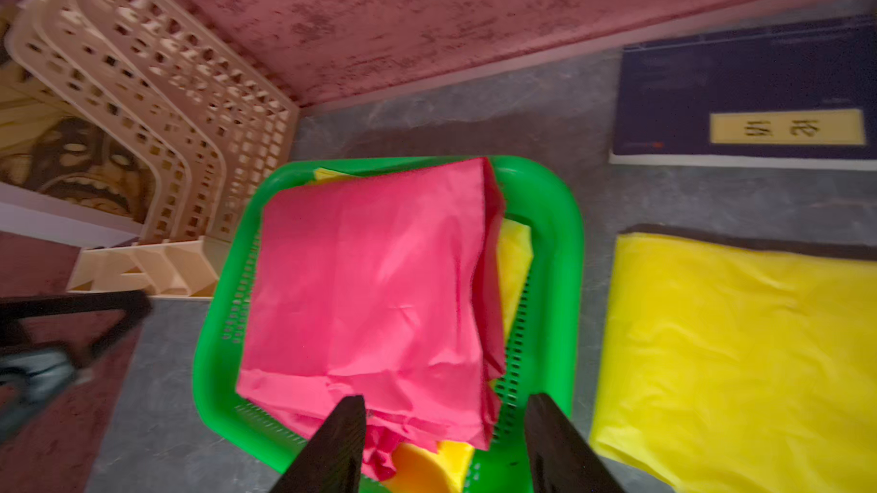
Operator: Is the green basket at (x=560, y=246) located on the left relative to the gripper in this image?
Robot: No.
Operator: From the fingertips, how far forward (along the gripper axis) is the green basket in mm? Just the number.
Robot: 150
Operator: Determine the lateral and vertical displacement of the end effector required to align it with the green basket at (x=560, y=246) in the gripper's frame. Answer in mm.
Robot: right by 87, down by 29
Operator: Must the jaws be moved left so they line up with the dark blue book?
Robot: No.
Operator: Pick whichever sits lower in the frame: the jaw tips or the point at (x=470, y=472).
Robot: The point at (x=470, y=472).
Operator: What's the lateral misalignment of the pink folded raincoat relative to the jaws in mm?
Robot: left by 58
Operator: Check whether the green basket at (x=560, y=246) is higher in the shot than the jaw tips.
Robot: Yes.
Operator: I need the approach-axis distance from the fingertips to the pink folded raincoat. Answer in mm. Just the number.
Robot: 162
